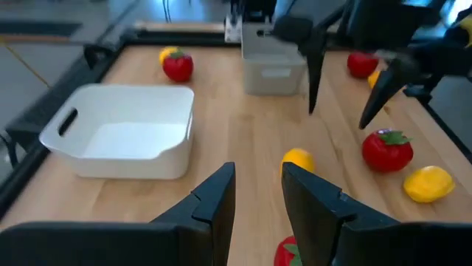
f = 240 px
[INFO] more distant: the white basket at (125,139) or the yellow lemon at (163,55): yellow lemon
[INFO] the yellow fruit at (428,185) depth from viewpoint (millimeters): 328
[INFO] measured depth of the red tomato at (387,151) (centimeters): 35.2
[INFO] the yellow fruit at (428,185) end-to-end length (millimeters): 65
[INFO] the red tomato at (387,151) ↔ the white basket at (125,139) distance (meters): 0.426
